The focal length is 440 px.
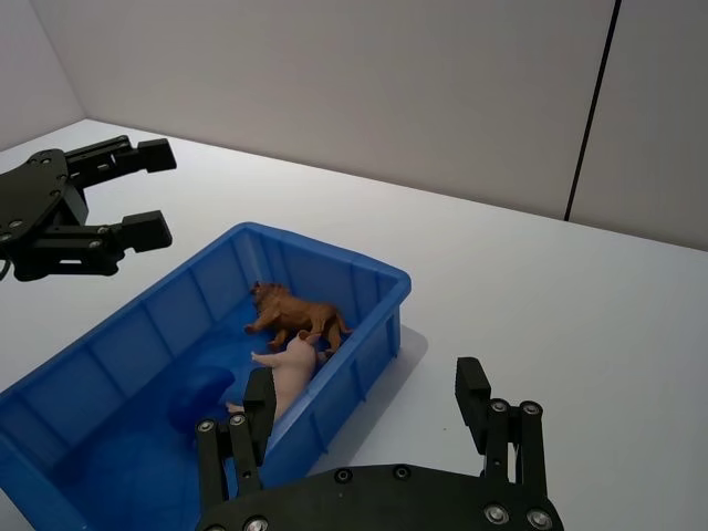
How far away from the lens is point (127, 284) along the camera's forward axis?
471 millimetres

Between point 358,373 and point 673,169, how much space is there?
0.34 metres

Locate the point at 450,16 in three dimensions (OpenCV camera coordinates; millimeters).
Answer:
(98, -247, 426)

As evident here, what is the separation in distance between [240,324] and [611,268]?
0.35 m

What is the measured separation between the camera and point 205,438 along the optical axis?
141 mm

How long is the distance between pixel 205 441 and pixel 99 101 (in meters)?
0.94

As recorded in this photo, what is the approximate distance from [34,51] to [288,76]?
56.8 cm

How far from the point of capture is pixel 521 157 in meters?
0.47

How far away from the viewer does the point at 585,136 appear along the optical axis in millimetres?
420

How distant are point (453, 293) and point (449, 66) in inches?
9.48

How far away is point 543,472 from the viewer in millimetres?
132

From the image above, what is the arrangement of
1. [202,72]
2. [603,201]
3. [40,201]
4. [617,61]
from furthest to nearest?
[202,72], [603,201], [617,61], [40,201]

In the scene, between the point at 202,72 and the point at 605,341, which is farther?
the point at 202,72

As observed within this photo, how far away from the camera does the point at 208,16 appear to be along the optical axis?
586 mm

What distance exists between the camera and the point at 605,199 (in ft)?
1.45

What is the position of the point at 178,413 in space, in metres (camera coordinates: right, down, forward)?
(-0.130, 0.110, 0.325)

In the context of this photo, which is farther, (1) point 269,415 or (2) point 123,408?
(2) point 123,408

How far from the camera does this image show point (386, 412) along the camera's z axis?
31.5 cm

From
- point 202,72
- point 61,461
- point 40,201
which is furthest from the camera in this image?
point 202,72

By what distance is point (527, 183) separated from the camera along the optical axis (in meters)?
0.48

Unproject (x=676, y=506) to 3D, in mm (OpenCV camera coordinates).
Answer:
(187, 139, 250)

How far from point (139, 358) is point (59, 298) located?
198 mm

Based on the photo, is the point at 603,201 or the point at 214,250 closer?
the point at 214,250
